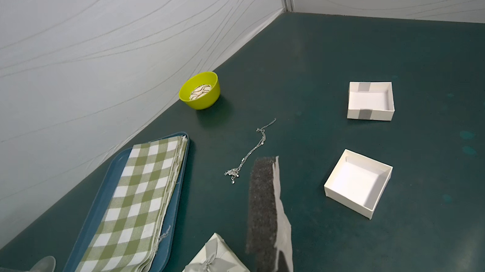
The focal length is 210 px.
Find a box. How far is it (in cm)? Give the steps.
Location: (356, 183)
Endpoints: (345, 205), (368, 157)
Span in pixels = √((368 - 345)² + (205 - 157)²) = 53 px
Real span ≈ 7.8 cm
Depth = focal length × real span / span in pixels = 210 × 7.8 / 53 = 30.9 cm
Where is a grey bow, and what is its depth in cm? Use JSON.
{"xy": [215, 265], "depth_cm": 28.0}
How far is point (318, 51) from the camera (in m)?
0.570
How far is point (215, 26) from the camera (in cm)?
65.7
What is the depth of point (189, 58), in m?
0.640
